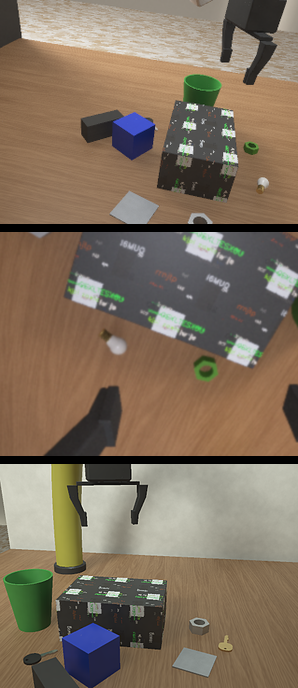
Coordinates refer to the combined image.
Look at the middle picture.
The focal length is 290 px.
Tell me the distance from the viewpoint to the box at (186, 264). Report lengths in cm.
about 20.7 centimetres
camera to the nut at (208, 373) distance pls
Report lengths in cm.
about 33.3 centimetres
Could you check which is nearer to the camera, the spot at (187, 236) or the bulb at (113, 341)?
the spot at (187, 236)
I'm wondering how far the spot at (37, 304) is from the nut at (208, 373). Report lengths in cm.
about 21.6 centimetres
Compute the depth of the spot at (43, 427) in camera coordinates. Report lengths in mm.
about 406 millimetres
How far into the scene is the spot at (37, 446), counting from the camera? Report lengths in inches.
about 16.9 inches
